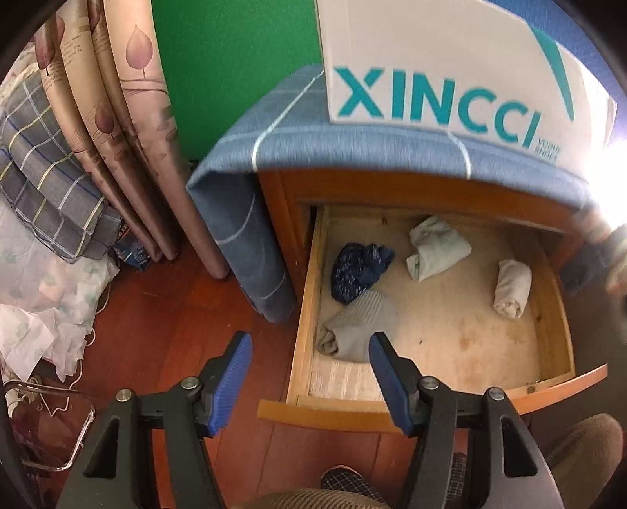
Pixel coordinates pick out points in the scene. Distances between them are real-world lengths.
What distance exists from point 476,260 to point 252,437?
0.572m

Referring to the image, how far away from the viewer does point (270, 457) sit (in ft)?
1.329

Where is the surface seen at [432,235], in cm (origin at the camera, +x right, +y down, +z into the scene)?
(18.0, -4.8, 31.9)

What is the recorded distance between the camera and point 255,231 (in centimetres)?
24.3

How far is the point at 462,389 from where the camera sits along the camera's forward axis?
229mm

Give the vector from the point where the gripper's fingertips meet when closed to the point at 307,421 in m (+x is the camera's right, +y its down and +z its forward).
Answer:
(-0.001, 0.067, 0.005)

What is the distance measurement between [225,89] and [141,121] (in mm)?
270

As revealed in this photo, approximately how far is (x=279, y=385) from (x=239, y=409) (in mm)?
116

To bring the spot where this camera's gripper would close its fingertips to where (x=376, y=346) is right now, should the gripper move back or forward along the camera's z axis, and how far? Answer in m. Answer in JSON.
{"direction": "back", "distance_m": 0.027}

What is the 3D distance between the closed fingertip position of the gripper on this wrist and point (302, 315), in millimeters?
115

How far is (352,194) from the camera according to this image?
0.718 feet

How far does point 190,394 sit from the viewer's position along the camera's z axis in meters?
0.066

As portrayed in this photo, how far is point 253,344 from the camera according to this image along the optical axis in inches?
22.29

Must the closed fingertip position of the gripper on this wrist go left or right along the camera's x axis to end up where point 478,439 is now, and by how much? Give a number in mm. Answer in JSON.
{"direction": "right", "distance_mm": 58}

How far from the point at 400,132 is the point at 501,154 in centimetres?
8.0

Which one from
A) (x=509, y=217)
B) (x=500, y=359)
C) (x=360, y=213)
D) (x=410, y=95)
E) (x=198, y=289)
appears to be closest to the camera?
(x=410, y=95)

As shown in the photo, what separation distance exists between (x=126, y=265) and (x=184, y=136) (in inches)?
22.84

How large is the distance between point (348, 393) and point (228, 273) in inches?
20.62

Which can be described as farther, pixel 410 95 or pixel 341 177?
pixel 341 177

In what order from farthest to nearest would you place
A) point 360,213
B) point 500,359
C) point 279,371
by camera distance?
point 279,371 → point 360,213 → point 500,359

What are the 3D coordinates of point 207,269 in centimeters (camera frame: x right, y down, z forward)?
(-29.4, 0.3, 64.7)

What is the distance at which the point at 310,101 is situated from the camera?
0.187m

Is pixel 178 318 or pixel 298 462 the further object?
pixel 178 318

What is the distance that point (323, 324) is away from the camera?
291mm

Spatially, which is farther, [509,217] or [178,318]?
[178,318]

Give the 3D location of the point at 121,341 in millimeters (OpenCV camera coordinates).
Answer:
(-627, 244, 594)

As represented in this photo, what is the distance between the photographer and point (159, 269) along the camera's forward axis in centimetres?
74.4
